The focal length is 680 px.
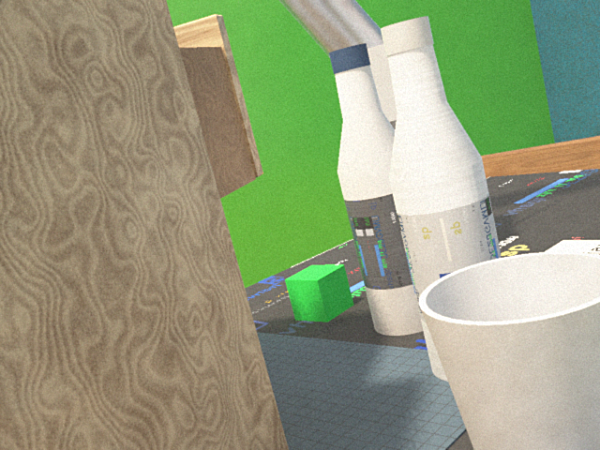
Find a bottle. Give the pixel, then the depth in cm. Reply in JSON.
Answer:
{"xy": [434, 171], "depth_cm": 41.3}

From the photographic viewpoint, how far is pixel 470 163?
41.7cm

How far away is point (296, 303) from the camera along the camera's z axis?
2.116 feet

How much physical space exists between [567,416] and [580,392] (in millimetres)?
12

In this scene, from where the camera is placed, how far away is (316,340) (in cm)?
58.2

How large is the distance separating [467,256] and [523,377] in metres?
0.153

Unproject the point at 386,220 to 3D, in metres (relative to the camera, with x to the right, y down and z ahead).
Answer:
(0.068, -0.003, 0.531)

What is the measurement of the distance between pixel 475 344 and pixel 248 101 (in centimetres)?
344.2

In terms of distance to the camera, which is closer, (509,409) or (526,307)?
(509,409)

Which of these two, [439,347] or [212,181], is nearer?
[439,347]

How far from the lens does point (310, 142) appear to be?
375.0 centimetres

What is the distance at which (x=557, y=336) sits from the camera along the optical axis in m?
0.267

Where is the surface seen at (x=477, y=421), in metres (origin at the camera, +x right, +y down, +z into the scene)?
(0.079, 0.087, 0.301)

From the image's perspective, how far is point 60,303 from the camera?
9.28 inches

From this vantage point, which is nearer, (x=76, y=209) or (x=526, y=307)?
(x=76, y=209)

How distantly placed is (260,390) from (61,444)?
0.161 m

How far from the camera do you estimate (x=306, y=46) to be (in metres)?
3.681

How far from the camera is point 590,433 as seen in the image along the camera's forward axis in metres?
0.283
